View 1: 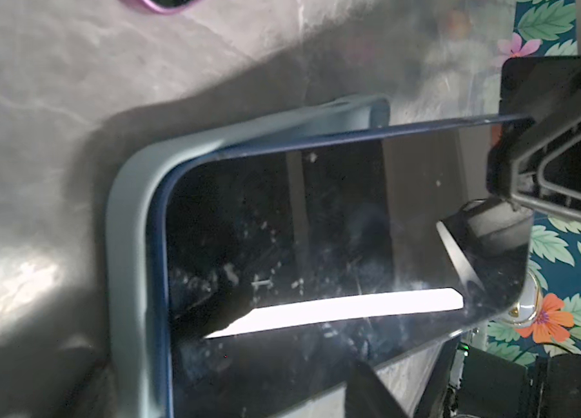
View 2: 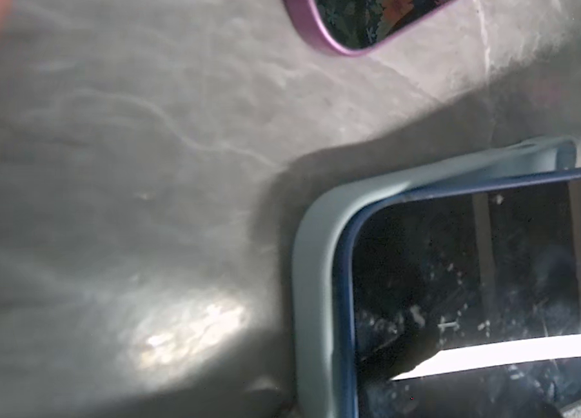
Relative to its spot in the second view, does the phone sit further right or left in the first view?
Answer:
left
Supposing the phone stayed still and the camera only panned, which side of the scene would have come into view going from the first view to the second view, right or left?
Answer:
left
